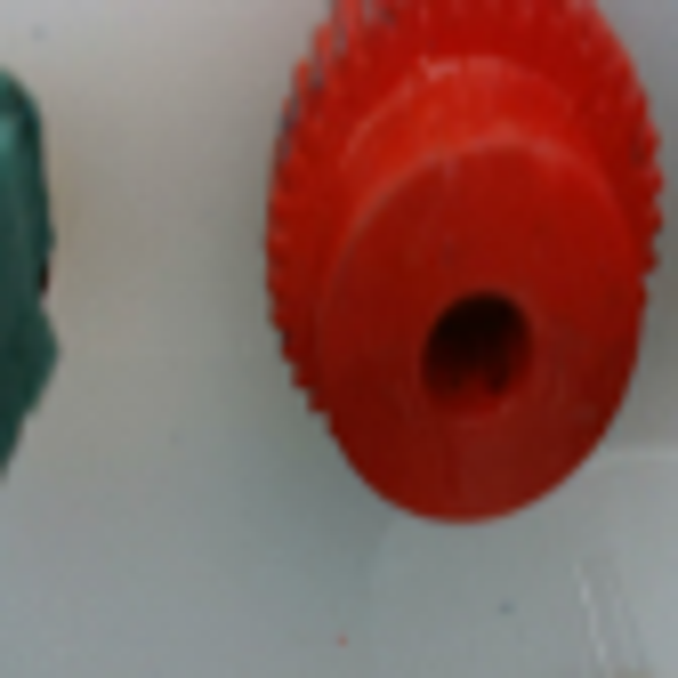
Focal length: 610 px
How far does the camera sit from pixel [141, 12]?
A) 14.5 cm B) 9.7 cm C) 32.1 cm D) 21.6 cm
D
